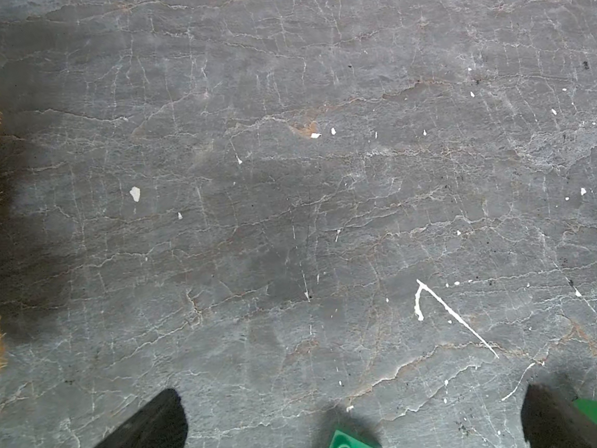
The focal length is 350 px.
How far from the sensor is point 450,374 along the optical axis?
8.35 inches

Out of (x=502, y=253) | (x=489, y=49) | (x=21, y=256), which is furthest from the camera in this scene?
(x=489, y=49)

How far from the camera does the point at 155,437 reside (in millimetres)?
88

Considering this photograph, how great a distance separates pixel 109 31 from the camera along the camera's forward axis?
0.30m

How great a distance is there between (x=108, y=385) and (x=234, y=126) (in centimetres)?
17.4

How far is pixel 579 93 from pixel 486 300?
0.658 ft

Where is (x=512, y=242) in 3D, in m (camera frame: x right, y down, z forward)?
(0.157, 0.012, 0.234)

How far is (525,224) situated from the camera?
0.24 m

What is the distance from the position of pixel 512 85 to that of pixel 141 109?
0.30 meters

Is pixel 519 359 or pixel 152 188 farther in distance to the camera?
pixel 152 188

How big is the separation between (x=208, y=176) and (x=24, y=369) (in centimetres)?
14.6

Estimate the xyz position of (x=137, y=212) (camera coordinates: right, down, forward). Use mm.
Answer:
(-105, -8, 256)

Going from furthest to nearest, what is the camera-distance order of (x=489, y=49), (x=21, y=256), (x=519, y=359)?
(x=489, y=49) > (x=21, y=256) > (x=519, y=359)

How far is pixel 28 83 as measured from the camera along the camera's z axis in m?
0.29

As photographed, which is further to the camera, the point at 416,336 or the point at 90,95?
the point at 90,95

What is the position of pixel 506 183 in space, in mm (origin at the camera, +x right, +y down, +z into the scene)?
(161, -30, 247)

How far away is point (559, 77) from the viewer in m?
0.27

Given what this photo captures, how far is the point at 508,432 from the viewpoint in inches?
7.88

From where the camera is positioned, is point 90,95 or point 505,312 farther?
point 90,95

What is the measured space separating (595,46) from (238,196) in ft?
1.14

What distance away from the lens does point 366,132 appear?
0.27 m

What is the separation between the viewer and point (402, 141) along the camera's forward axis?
262mm

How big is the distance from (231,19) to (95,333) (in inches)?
9.47
